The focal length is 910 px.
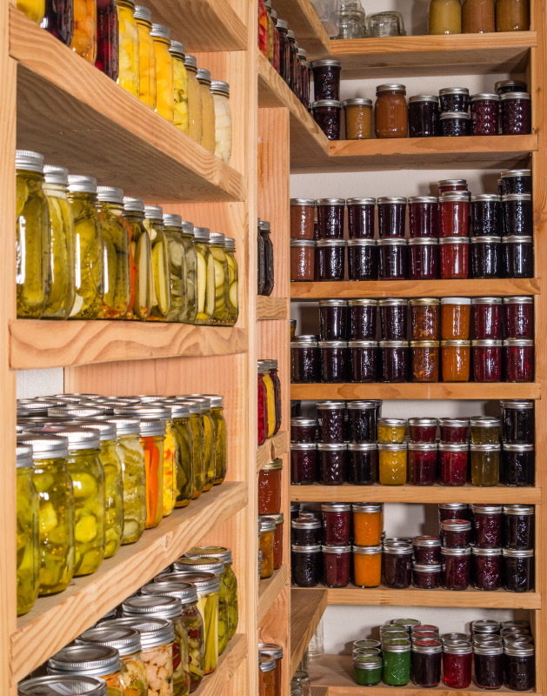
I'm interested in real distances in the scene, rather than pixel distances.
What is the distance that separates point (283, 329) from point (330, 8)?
1050 mm

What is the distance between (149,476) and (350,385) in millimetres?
1571

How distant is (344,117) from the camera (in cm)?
280

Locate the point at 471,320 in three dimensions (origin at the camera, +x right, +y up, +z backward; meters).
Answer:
(0.58, 0.08, -2.69)

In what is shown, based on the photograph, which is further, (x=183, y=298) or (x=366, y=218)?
(x=366, y=218)

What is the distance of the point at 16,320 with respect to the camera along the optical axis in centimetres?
69

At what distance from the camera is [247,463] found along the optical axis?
1507 mm

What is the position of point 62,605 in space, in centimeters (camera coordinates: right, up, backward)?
(-18, -22, -77)

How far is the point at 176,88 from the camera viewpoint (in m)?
1.23

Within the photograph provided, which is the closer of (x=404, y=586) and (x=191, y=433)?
(x=191, y=433)

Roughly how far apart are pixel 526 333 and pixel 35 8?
2.06 m

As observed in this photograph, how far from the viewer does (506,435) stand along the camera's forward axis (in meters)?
2.60

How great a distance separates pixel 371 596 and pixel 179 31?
1697 mm

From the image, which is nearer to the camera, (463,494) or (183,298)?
(183,298)

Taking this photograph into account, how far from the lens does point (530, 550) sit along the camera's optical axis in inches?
100

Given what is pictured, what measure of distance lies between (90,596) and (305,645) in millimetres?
1419

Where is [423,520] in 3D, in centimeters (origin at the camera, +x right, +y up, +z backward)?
(47, -54, -288)

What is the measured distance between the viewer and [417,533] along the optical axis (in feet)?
9.46

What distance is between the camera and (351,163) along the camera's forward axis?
110 inches

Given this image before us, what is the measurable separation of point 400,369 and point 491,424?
30 cm

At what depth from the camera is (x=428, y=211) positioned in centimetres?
260
